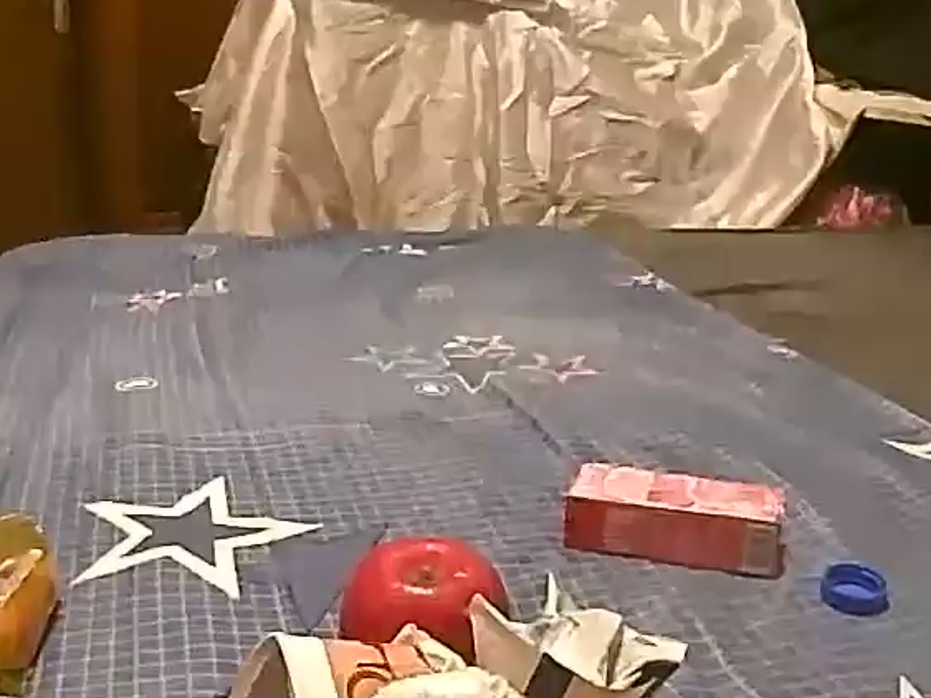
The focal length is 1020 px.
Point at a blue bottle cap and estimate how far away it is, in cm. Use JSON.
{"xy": [855, 589], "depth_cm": 52.8}
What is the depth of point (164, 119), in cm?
194.2
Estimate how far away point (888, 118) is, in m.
1.569
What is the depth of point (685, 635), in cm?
49.6
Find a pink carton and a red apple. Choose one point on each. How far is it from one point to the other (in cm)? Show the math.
Pink carton: at (678, 518), depth ≈ 56.8 cm
Red apple: at (425, 592), depth ≈ 43.4 cm
Difference in the image plane ≈ 13.4 cm
Depth difference = 56.8 - 43.4 = 13.4 cm
Total distance = √(difference in the image plane² + depth difference²) = √(13.4² + 13.4²) = 19.0 cm
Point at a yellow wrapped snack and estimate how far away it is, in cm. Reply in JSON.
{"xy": [0, 614], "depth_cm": 41.5}
